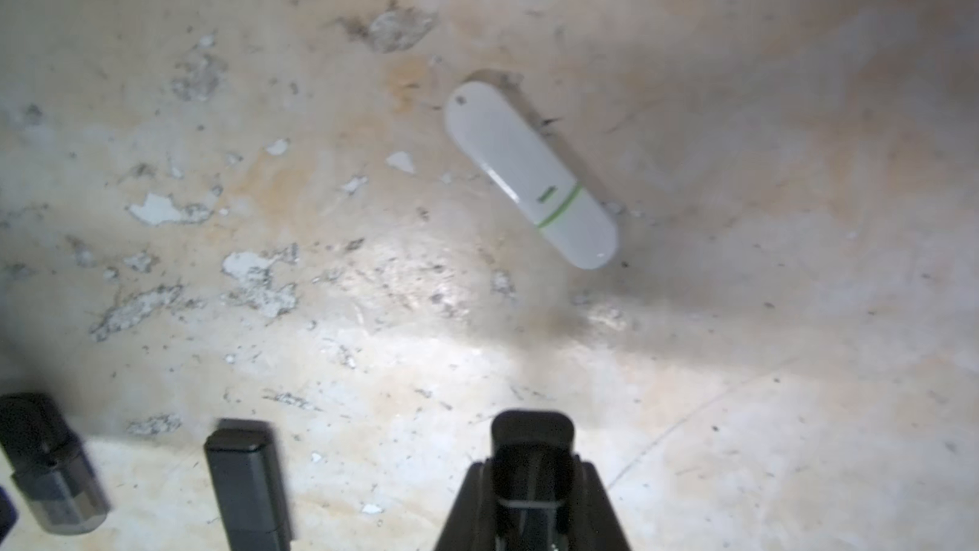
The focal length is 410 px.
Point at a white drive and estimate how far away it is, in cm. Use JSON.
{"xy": [530, 175], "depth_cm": 11.5}
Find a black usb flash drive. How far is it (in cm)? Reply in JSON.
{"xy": [530, 528], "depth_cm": 7.1}
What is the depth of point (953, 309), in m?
0.128
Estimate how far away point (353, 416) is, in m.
0.143
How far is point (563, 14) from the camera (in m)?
0.104
